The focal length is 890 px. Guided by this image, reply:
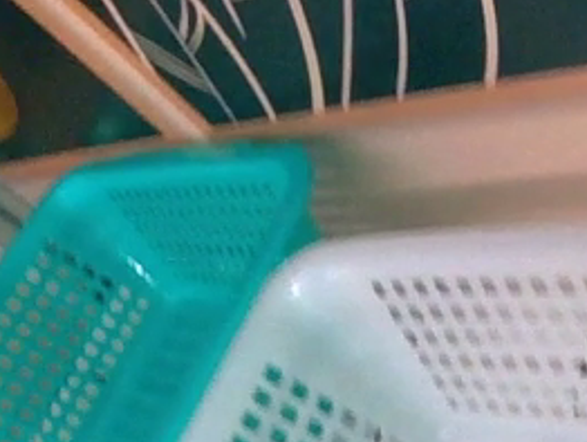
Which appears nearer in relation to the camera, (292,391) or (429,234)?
(429,234)

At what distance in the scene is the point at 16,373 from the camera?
55.8 cm

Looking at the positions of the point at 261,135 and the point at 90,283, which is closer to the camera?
the point at 261,135

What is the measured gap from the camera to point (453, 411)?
15.15 inches

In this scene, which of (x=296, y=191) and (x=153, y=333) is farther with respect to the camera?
(x=153, y=333)

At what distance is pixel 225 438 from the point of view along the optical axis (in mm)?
348

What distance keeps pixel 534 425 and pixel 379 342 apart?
0.241 feet

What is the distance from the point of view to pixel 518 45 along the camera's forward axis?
0.321 m

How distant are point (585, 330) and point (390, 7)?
0.141 m

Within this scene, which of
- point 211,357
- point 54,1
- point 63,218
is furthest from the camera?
point 63,218

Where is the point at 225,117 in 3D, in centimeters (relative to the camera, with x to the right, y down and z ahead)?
(-3.3, -5.2, 46.2)

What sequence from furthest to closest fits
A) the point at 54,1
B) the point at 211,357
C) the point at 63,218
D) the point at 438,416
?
the point at 63,218 → the point at 54,1 → the point at 438,416 → the point at 211,357

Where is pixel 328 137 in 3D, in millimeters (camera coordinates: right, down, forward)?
(18, -40, 430)

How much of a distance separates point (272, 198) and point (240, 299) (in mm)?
83

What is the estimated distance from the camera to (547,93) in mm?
336

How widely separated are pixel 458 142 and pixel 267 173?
0.312 ft

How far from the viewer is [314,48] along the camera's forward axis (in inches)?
14.88

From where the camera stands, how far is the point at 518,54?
12.84 inches

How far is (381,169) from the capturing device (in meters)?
0.430

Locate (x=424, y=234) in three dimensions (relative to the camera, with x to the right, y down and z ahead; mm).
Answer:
(50, 5, 333)

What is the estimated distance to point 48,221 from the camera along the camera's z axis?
0.574 m

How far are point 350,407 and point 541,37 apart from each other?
0.173 metres

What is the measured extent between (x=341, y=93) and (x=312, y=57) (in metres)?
0.023
